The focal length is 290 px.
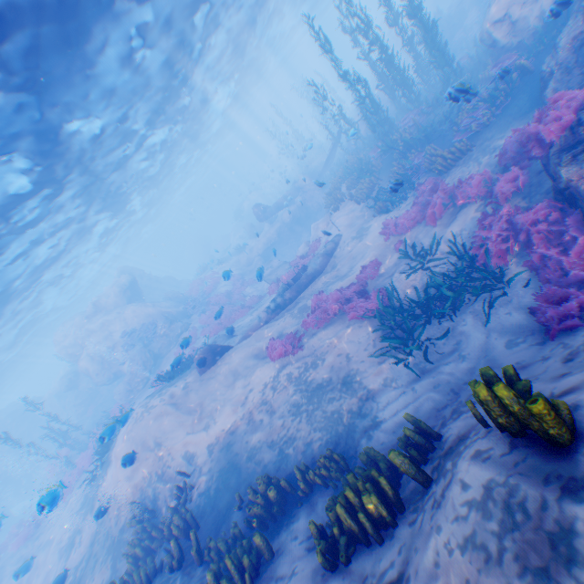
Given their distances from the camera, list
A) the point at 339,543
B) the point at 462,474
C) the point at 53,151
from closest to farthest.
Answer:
the point at 462,474 < the point at 339,543 < the point at 53,151

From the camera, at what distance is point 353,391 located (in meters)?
8.35

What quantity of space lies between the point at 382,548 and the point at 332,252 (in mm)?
13528

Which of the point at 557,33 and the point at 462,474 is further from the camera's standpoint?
the point at 557,33

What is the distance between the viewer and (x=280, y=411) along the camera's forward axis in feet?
30.6

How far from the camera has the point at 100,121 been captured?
14.4 m

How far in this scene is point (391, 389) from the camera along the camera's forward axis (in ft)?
25.0

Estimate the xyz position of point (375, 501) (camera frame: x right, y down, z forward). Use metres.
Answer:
(1.18, 2.96, 4.13)

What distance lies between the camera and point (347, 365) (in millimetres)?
9242

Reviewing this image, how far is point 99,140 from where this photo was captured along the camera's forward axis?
1559 centimetres

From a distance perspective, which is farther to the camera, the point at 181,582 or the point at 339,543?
the point at 181,582

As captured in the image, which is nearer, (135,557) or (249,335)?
(135,557)

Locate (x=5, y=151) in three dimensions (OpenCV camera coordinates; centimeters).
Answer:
(-1030, -503, 1048)

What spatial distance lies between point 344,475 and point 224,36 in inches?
1029

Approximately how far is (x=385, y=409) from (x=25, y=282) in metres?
26.4

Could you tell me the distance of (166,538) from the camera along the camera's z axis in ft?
26.4

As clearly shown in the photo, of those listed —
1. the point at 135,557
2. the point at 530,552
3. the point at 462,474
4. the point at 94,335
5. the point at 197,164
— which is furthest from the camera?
the point at 197,164

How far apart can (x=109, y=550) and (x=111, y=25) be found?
18718 millimetres

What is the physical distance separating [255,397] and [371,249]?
810cm

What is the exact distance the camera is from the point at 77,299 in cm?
4612

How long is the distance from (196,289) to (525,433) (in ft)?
95.4

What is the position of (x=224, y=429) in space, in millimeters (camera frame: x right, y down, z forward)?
(-2412, 4872, 10359)

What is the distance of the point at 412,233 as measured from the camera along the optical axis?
1152 cm
